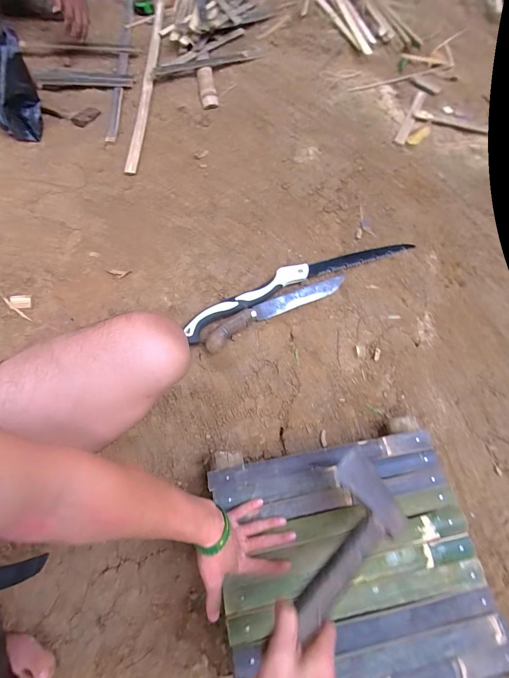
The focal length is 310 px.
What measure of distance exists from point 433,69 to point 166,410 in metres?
1.380

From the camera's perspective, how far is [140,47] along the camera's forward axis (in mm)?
1046

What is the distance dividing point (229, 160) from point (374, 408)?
75.5 centimetres

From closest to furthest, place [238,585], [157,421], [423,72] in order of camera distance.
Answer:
[238,585]
[157,421]
[423,72]

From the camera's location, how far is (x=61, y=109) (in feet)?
3.077

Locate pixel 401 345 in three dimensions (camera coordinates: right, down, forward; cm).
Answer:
(33.3, 1.5, 70.6)

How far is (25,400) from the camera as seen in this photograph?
1.032ft

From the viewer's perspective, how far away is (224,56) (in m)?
1.049

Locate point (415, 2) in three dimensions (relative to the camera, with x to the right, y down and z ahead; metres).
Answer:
(0.638, -1.333, 1.238)

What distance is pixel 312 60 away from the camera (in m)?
1.065

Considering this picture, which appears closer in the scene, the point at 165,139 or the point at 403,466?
the point at 403,466

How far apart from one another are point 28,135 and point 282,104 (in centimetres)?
74.2

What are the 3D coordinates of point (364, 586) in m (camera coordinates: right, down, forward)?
(0.170, 0.382, 0.483)

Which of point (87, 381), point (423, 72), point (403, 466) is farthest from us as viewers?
point (423, 72)

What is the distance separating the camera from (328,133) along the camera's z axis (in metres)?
0.922

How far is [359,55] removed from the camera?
43.22 inches

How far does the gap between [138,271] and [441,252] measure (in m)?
0.748

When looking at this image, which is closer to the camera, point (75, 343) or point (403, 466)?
point (75, 343)

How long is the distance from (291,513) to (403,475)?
212 mm

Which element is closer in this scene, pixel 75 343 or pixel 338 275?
pixel 75 343

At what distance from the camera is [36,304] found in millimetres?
736

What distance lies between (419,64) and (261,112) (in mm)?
594

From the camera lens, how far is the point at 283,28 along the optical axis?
1122 mm
